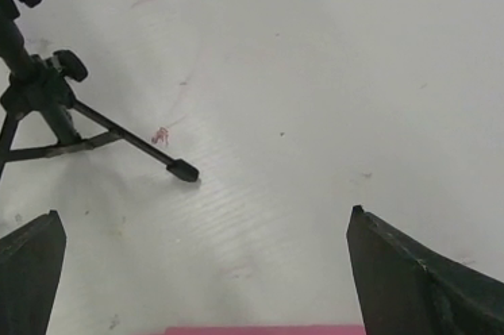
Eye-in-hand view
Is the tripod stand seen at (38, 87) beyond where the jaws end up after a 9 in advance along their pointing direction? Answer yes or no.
No
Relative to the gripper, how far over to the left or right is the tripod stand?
Estimate: 4.1 in to the left.
